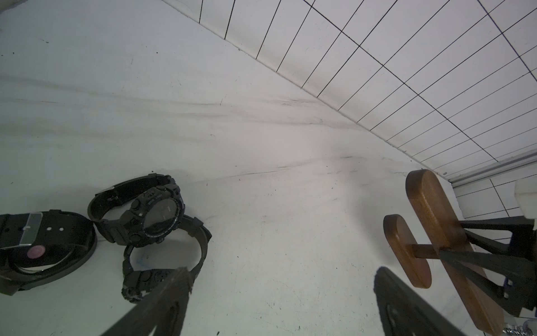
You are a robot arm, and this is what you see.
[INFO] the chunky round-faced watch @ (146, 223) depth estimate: 16.6 cm
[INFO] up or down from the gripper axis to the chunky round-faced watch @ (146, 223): down
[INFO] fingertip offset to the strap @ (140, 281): 11.3 cm to the left; 6.0 cm down; 3.7 cm forward
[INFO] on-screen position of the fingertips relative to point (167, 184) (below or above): below
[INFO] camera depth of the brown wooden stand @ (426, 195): 23.6 cm
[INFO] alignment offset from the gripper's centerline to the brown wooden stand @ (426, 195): 18.5 cm to the right; 4.6 cm down
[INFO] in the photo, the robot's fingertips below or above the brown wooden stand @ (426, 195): below
